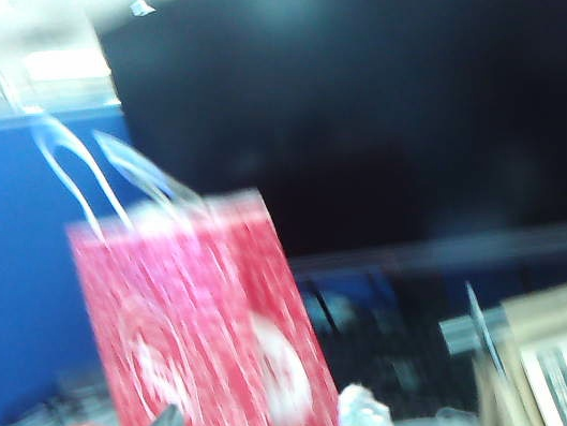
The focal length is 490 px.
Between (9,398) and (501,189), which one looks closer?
(501,189)

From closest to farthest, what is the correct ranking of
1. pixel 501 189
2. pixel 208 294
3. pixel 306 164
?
pixel 208 294 < pixel 501 189 < pixel 306 164

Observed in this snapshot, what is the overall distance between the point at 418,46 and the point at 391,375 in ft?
1.060

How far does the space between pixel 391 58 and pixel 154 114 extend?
0.310 meters

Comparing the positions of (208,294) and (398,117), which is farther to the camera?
(398,117)

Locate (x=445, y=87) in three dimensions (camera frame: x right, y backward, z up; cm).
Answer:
(15.3, -45.8, 11.9)

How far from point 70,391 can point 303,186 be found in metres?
0.484

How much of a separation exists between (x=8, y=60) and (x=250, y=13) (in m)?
5.172

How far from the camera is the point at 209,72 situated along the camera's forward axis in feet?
1.883

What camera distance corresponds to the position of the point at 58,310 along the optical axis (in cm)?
81.0

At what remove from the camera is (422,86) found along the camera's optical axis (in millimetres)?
467

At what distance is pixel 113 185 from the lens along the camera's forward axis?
918 millimetres

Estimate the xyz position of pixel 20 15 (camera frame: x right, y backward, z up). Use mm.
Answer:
(-2364, -4551, 1778)

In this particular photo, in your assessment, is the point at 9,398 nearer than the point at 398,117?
No

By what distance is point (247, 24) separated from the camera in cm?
53.6

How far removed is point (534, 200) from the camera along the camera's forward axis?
1.467 ft

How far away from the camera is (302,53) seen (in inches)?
20.27

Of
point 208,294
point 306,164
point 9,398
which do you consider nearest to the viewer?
point 208,294

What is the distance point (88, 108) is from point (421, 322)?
0.693m

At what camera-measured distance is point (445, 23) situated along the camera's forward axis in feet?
1.455

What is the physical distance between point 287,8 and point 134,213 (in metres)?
0.561

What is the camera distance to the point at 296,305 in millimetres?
380

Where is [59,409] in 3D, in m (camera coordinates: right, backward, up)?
(-0.328, -0.731, -0.288)
